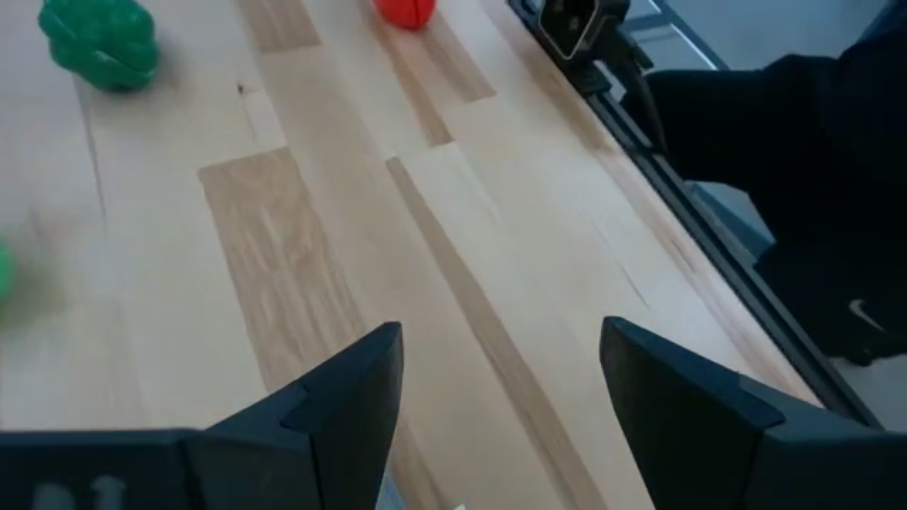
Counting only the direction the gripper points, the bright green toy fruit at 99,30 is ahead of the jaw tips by 5.7 inches.
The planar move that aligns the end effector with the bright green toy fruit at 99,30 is 7.2 inches left and 3.3 inches up.
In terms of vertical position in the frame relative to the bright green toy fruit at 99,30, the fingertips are further down.
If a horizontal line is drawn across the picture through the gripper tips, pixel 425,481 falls below it.
